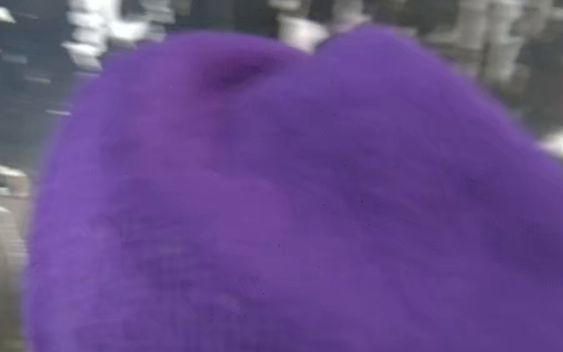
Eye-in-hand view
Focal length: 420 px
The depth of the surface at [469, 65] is 8.7 cm.
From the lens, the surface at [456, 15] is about 8.4 cm away.
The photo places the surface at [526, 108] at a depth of 8.8 cm.
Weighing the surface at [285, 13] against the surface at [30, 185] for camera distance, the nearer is the surface at [285, 13].
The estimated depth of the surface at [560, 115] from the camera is 8.7 cm.
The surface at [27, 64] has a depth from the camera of 10.0 cm.
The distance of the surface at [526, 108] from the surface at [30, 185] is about 12.0 cm.
